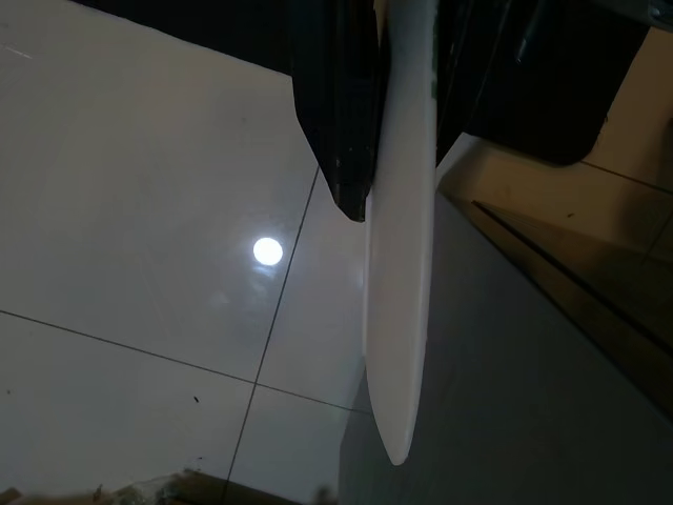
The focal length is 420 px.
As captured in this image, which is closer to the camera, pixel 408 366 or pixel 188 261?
pixel 408 366

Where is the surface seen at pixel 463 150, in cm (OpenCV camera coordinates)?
(17.1, -14.9, 54.6)

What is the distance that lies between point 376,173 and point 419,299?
2.9 cm

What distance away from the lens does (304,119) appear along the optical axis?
0.251ft

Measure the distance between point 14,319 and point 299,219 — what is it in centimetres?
45.9

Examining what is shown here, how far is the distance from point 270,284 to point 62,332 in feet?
1.079

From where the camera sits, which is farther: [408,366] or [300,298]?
[300,298]

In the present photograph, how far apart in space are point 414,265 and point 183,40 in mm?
545

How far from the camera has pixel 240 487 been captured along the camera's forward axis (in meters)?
0.702

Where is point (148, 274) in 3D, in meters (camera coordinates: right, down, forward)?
(-0.269, 0.016, 0.594)

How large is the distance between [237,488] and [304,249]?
44.0cm

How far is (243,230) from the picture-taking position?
0.577m

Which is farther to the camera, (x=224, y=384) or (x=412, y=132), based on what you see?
(x=224, y=384)

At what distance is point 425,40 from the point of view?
0.064 meters

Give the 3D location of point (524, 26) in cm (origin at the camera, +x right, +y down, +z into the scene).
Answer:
(23.4, -29.2, 50.0)

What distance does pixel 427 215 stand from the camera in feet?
0.225

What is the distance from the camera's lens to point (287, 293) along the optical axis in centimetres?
60.3

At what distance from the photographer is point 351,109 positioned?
0.229 feet

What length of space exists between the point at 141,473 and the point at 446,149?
31.47 inches

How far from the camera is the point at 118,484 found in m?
0.692

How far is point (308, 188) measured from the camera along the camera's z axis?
1.827ft
